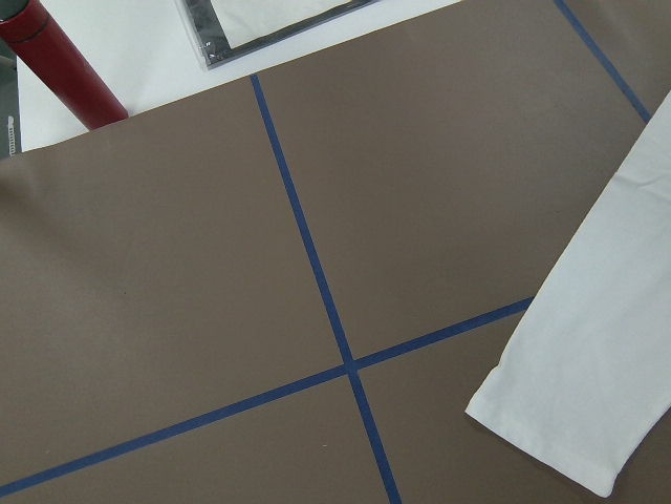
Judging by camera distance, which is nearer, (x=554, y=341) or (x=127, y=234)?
(x=554, y=341)

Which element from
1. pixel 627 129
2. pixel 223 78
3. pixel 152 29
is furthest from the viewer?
pixel 152 29

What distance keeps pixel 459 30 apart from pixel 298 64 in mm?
211

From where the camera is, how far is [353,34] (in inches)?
30.92

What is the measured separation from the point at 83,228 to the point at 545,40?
60.5 cm

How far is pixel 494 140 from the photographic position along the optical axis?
1.820 ft

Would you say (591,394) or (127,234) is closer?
(591,394)

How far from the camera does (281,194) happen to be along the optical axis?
1.843 ft

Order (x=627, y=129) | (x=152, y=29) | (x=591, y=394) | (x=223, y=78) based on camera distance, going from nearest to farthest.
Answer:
1. (x=591, y=394)
2. (x=627, y=129)
3. (x=223, y=78)
4. (x=152, y=29)

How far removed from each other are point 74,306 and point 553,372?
501 mm

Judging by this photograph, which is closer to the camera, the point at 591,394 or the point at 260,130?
the point at 591,394

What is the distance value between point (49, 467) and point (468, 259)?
46.5cm

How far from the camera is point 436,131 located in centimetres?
56.9

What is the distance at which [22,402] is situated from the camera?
0.50m

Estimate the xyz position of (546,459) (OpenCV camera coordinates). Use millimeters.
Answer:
(183, 178, 424)

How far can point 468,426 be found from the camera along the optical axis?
0.44 meters

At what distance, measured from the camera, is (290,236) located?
0.54 metres

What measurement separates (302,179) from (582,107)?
1.084 feet

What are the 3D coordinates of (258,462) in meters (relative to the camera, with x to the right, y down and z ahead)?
(-0.072, 0.193, 0.454)

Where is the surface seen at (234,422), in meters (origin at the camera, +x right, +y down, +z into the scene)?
(-0.098, 0.161, 0.470)

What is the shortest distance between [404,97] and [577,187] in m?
0.22

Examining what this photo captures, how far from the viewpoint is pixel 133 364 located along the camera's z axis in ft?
1.66

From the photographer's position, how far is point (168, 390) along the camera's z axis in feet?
1.61
